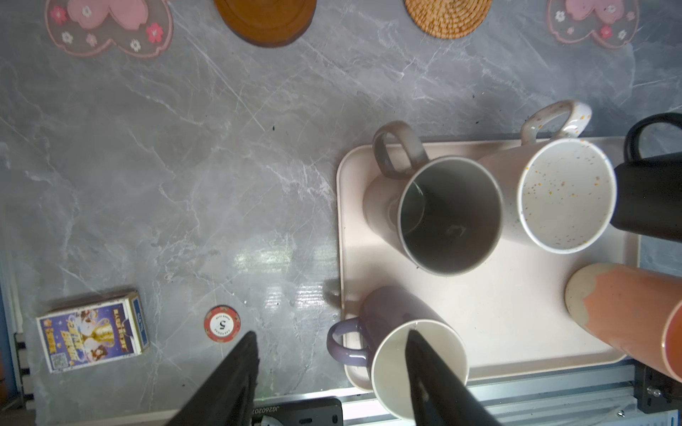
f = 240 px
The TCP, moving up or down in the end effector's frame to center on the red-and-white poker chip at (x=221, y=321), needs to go 143 mm down.
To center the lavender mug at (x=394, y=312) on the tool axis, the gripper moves 60 mm right and 94 mm down.
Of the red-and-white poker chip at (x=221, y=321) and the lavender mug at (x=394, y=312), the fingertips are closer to the lavender mug.
